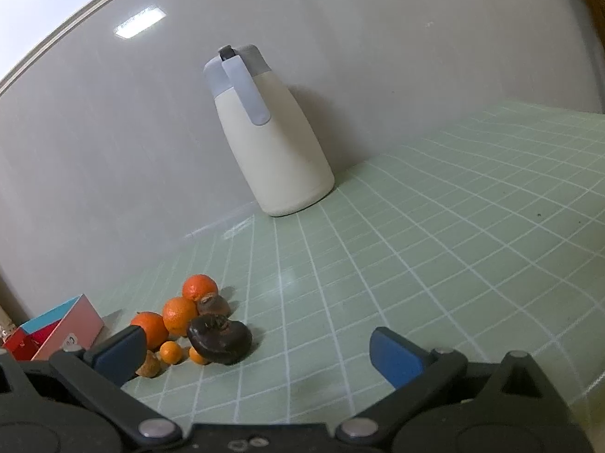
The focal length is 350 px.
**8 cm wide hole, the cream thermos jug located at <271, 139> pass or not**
no

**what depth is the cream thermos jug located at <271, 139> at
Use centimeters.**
Roughly 46.2 cm.

